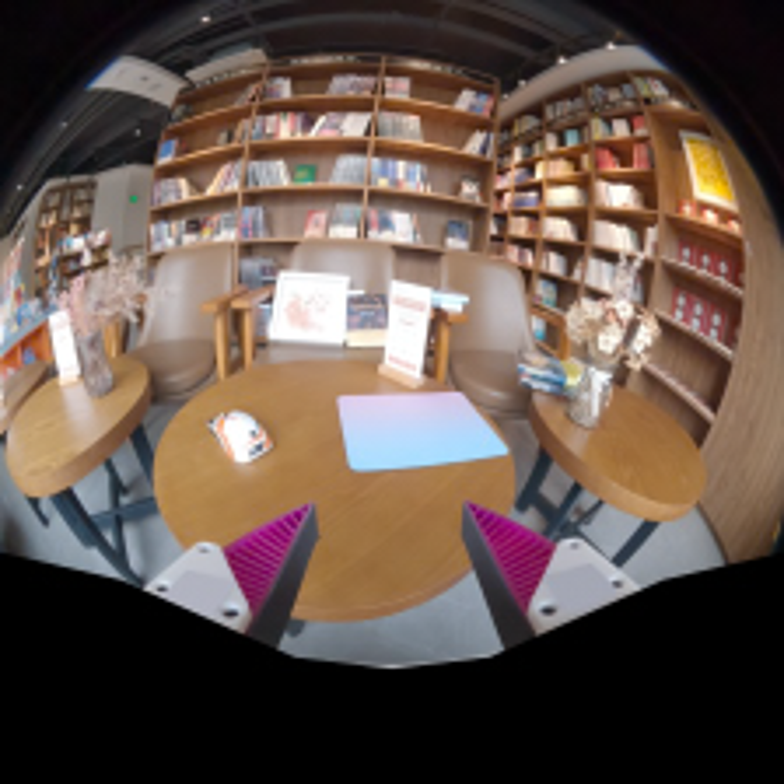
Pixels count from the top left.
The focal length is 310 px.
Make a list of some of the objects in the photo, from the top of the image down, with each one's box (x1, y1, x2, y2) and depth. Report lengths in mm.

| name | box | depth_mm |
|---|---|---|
| book | [290, 164, 315, 186] | 1685 |
| book | [458, 175, 480, 203] | 1748 |
| book | [304, 210, 329, 238] | 1891 |
| book | [444, 220, 469, 248] | 1952 |
| brown leather chair | [231, 238, 396, 368] | 1165 |
| brown leather chair | [130, 245, 245, 402] | 1059 |
| brown leather chair | [441, 252, 536, 416] | 1272 |
| white framed picture | [270, 270, 350, 346] | 1097 |
| white sign stand | [378, 280, 430, 388] | 610 |
| book | [346, 294, 388, 346] | 1123 |
| glass vase | [567, 364, 616, 427] | 540 |

